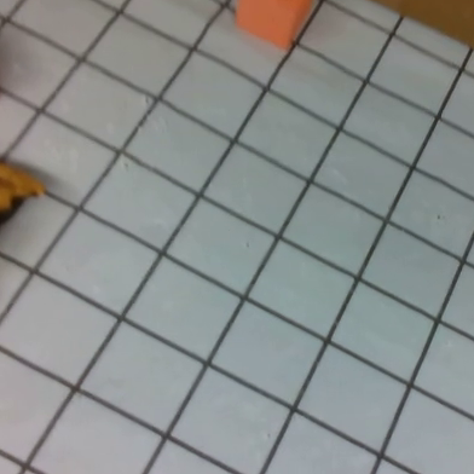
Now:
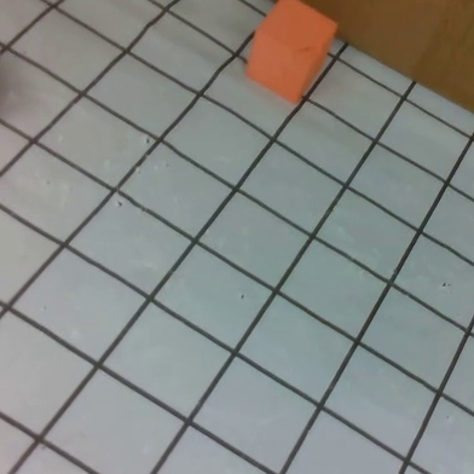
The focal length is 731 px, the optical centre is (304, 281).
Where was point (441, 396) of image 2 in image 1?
[440, 323]
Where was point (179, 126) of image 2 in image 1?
[175, 83]
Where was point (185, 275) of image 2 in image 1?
[193, 228]
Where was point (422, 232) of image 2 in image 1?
[415, 168]
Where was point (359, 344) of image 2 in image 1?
[360, 280]
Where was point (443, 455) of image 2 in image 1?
[444, 377]
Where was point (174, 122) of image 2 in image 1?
[170, 80]
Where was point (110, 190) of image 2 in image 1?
[116, 152]
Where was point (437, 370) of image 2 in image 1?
[434, 299]
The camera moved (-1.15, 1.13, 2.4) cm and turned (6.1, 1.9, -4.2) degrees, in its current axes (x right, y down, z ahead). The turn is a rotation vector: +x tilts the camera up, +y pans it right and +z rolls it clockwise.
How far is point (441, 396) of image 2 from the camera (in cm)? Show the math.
In image 1: (440, 323)
Lens distortion: small
Without the rotation = (440, 323) rotated by (-6.1, -1.9, 4.2) degrees = (410, 410)
Disparity in x = 410 − 441 = -31 px
Pixels from centre = 410 − 304 = 106 px
Depth = (focal length × move right − pixels from centre × move ahead) / disparity = (731 × (-1.15) − 106 × 2.4) / (-31) = (-840.65 − 254.4) / (-31) = -1095.05 / (-31) = 35.3 cm
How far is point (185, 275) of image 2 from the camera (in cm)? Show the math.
In image 1: (193, 228)
Lens distortion: small
Without the rotation = (193, 228) rotated by (-6.1, -1.9, 4.2) degrees = (170, 297)
Disparity in y = 297 − 275 = 22 px
Pixels from centre = 297 − 281 = 16 px
Depth = (focal length × move down − pixels from centre × move ahead) / disparity = (731 × 1.13 − 16 × 2.4) / 22 = (826.03 − 38.4) / 22 = 787.63 / 22 = 35.8 cm
